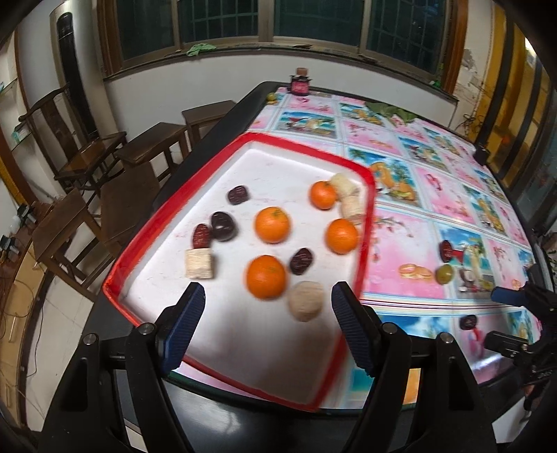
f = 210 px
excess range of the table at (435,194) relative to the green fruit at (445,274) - 4.4 inches
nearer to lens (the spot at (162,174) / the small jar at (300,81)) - The small jar at (300,81)
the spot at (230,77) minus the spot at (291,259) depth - 37.7 inches
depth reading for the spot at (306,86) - 21.2 inches
